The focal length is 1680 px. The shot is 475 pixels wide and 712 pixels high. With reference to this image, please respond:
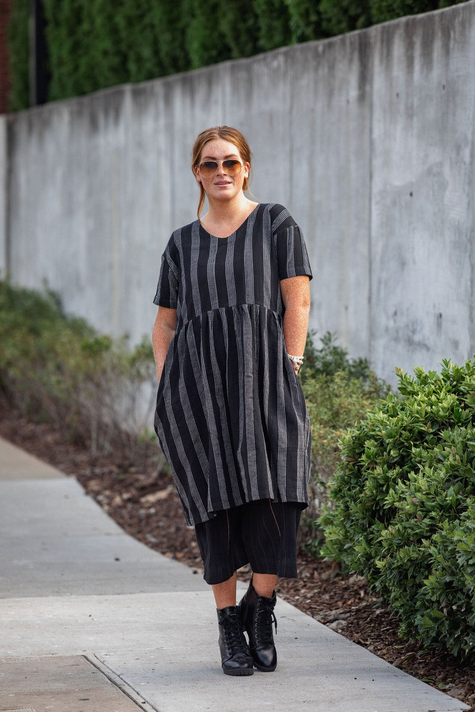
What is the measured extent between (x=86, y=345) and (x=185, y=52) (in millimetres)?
3059

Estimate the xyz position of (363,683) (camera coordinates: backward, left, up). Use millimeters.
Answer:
(-5649, -426, -1103)

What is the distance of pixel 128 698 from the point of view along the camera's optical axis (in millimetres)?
5387

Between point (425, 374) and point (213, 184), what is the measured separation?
4.68 ft

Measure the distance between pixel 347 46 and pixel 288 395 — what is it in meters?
4.06

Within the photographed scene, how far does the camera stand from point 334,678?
18.8 feet

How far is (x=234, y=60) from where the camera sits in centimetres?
1236

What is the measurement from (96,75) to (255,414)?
12.5 metres

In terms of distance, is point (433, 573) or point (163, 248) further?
point (163, 248)

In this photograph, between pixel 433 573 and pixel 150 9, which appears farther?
pixel 150 9

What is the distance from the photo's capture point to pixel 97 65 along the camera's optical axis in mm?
17542

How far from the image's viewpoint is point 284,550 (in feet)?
19.1

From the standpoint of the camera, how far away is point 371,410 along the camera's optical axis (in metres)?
7.24

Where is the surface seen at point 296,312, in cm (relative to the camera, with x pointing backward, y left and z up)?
(-590, -21, 15)

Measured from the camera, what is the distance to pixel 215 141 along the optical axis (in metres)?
5.98

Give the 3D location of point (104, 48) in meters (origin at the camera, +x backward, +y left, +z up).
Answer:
(-16.71, 1.33, 3.06)

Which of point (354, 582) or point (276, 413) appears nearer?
point (276, 413)

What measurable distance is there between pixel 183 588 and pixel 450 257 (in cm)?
199

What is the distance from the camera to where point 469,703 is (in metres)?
5.43

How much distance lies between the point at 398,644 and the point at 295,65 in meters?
4.86

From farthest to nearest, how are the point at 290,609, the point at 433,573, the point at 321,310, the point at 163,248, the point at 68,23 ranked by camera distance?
the point at 68,23 > the point at 163,248 > the point at 321,310 > the point at 290,609 > the point at 433,573

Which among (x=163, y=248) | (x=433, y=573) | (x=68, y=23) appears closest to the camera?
(x=433, y=573)

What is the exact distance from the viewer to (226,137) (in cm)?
598
